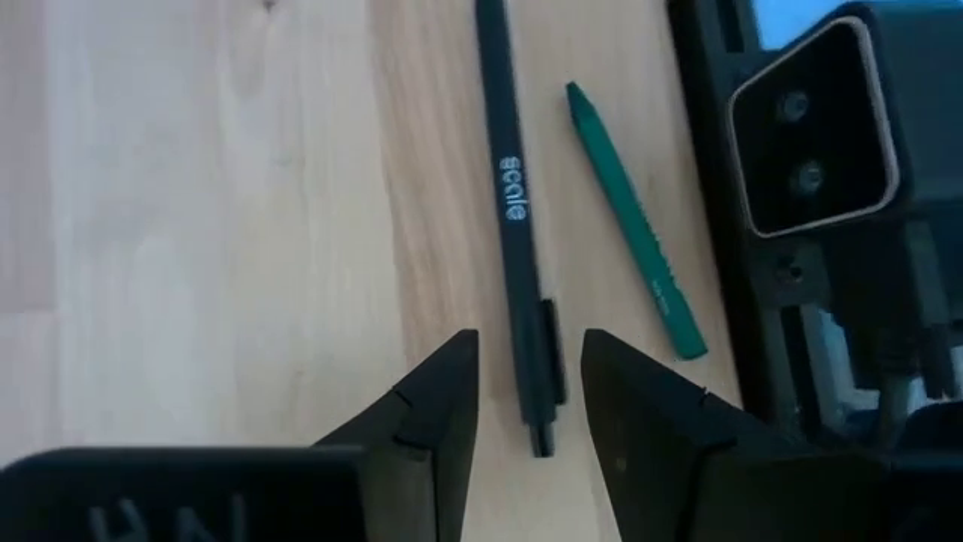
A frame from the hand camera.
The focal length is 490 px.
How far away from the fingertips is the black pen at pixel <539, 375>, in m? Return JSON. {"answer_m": 0.027}
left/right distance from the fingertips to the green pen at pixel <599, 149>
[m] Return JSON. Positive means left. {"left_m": -0.024}
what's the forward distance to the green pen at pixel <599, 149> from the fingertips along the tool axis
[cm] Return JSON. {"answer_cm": 5.5}
